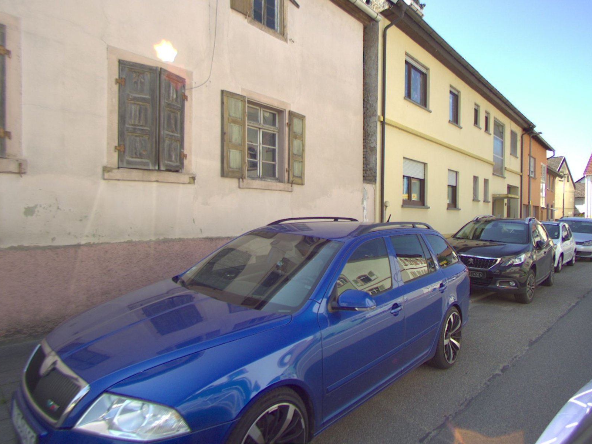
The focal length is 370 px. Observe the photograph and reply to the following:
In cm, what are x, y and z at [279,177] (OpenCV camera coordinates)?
(-33, -86, 721)

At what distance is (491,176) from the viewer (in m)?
17.0

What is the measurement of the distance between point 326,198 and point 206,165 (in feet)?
10.4

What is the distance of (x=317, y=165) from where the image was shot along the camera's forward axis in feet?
25.9

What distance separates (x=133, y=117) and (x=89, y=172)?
909mm

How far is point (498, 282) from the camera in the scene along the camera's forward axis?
6605mm

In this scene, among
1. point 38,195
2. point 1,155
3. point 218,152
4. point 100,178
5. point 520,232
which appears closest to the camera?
point 1,155

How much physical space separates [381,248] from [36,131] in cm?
402

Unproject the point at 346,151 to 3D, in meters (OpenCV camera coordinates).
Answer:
(1.17, -1.60, 8.64)

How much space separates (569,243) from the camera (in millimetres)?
11580

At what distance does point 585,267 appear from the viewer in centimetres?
1190

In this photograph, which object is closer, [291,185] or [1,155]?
[1,155]

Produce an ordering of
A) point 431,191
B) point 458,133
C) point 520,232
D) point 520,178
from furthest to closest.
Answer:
point 520,178 > point 458,133 > point 431,191 > point 520,232

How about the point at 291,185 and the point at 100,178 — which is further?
the point at 291,185

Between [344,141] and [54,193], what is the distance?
6076mm

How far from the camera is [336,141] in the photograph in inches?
330

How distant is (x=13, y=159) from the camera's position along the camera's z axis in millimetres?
3915

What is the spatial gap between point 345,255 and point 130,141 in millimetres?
3173

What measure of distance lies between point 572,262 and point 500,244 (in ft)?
27.0

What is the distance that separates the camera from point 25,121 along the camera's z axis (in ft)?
13.3

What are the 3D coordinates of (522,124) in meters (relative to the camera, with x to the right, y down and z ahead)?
(12.98, -5.39, 21.37)

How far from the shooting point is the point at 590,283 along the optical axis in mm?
8851

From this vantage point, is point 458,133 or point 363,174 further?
point 458,133
